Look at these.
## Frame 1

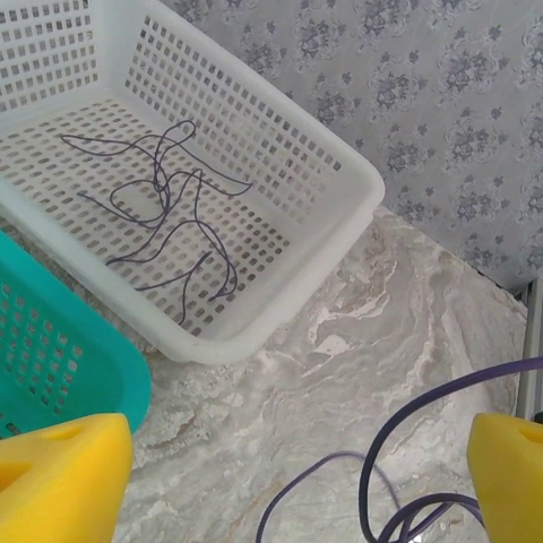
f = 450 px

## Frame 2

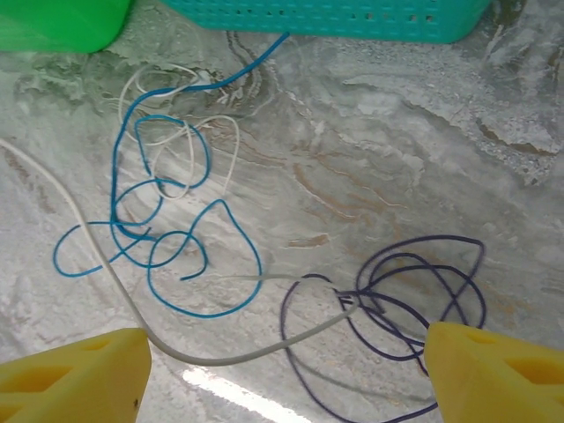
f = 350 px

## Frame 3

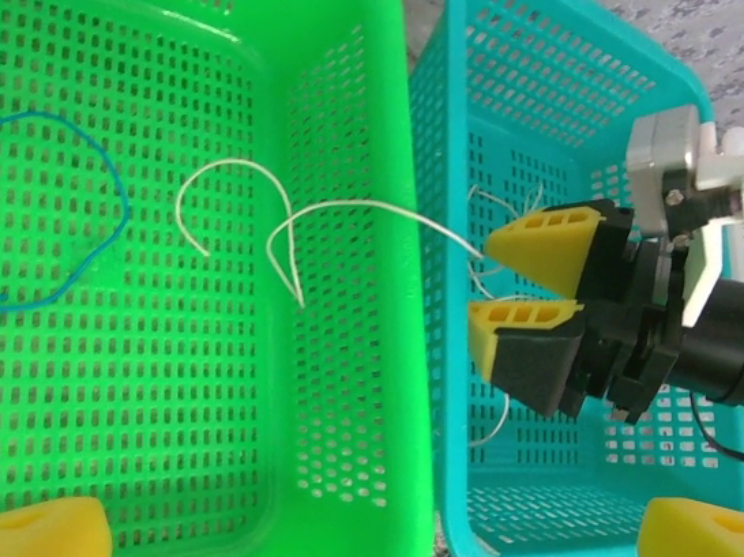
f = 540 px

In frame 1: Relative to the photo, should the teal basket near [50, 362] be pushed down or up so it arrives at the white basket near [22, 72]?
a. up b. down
a. up
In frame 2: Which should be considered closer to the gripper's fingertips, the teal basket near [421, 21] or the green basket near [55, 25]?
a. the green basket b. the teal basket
b. the teal basket
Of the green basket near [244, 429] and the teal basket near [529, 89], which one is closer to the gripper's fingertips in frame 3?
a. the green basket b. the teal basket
a. the green basket
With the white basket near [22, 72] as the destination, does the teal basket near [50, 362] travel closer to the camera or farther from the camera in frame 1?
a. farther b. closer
a. farther
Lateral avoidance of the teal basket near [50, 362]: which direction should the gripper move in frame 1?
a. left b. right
b. right
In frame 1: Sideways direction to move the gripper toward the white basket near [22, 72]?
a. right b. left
b. left
